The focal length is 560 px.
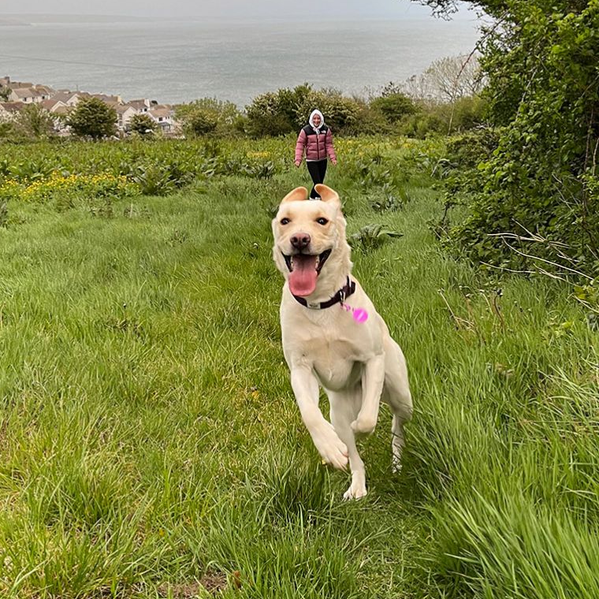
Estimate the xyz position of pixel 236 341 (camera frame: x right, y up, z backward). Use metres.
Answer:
(-0.53, -0.34, -4.70)

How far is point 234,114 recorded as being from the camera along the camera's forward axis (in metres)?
51.9

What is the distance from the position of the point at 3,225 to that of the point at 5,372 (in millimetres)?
6950

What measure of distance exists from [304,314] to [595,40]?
3112mm

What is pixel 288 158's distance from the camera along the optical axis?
19424 millimetres

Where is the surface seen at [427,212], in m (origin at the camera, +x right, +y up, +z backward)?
(1.99, 1.36, -8.59)

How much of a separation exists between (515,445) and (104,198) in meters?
11.7

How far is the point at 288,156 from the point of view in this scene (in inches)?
787

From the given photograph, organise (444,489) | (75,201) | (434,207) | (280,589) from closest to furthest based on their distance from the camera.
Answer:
(280,589) → (444,489) → (434,207) → (75,201)

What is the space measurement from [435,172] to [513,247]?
306 inches

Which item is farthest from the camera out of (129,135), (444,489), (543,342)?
(129,135)

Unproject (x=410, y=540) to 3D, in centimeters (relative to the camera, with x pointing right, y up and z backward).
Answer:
(48, -105, -252)

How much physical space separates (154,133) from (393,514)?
194 feet

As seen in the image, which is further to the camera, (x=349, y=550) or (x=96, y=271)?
(x=96, y=271)

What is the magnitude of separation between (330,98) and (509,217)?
41724mm

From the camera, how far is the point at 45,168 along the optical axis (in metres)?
18.9

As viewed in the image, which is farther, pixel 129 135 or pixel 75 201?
pixel 129 135

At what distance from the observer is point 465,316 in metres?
4.30

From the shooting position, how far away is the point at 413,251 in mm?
6388

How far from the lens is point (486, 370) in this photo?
3.21 metres

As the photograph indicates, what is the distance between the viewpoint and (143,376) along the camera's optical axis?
154 inches

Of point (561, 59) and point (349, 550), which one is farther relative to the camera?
point (561, 59)

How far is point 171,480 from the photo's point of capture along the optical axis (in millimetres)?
2772
